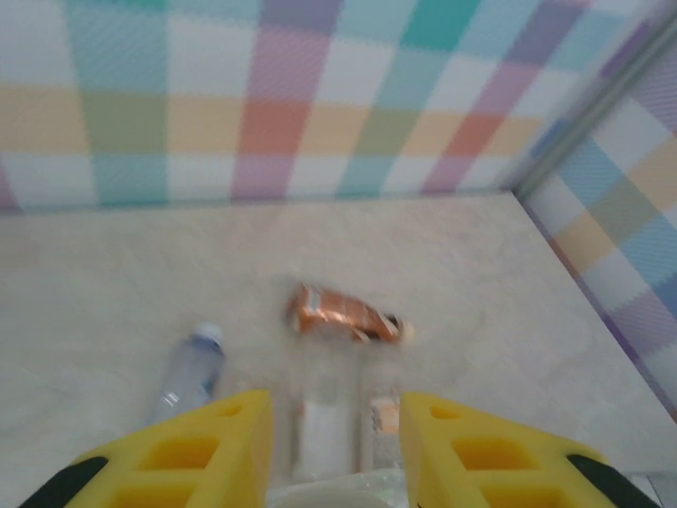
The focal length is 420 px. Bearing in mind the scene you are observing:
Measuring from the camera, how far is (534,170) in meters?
0.82

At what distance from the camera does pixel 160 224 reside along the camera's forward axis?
1.812 ft

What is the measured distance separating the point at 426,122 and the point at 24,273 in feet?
1.85

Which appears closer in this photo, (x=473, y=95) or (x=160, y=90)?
(x=160, y=90)

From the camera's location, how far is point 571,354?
0.64 meters

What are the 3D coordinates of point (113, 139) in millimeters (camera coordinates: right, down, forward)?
(-256, -136, 482)

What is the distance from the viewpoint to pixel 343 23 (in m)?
0.46

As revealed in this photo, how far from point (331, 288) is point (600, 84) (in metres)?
0.57

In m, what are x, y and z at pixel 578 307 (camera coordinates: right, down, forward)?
(0.422, 0.090, 0.708)

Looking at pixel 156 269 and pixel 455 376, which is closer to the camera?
pixel 156 269

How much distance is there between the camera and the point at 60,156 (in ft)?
1.56

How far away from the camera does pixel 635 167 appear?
684mm

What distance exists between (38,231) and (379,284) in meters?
0.44

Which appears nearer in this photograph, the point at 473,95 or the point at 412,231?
the point at 473,95

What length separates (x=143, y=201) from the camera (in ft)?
1.88

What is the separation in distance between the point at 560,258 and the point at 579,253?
0.03 m

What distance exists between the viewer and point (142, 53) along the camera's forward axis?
41.6 cm

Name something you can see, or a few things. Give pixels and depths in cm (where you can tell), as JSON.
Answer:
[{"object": "brown-labelled bottle", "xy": [344, 313], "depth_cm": 48.8}, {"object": "pale-capped clear bottle", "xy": [191, 370]}]
